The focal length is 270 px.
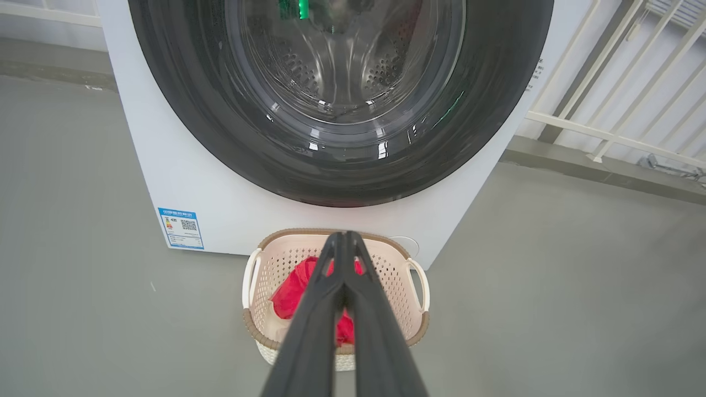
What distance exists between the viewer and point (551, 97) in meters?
1.368

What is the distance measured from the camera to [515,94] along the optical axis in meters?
0.353

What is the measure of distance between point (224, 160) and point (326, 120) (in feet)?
0.535

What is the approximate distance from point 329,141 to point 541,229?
88.5 centimetres

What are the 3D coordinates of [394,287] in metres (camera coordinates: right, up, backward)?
(0.079, -0.188, -0.525)

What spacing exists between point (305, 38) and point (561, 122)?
1.601 meters

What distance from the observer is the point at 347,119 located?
42.1cm

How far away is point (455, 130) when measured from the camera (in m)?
0.390

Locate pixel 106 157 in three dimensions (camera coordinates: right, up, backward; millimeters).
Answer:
(-686, 95, -714)

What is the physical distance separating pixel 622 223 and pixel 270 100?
1484 millimetres

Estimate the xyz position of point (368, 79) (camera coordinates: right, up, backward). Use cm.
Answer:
(2.1, 16.4, -38.9)

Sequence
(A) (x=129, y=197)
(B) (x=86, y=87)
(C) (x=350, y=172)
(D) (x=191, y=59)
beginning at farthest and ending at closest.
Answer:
(B) (x=86, y=87) > (A) (x=129, y=197) > (C) (x=350, y=172) > (D) (x=191, y=59)

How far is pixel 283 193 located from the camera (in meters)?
0.436

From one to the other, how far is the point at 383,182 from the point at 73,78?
3.909 feet

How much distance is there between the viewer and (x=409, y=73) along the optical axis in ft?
1.243

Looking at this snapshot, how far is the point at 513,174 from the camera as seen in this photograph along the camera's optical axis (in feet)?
4.108

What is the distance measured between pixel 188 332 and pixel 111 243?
277 mm

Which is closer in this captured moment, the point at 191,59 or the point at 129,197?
the point at 191,59

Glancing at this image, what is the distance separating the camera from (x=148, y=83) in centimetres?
34.7

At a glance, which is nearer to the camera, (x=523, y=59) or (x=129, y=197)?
(x=523, y=59)

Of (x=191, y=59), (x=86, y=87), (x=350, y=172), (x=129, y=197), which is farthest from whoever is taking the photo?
(x=86, y=87)

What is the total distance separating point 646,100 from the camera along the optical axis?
1.333 meters

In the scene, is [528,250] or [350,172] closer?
[350,172]
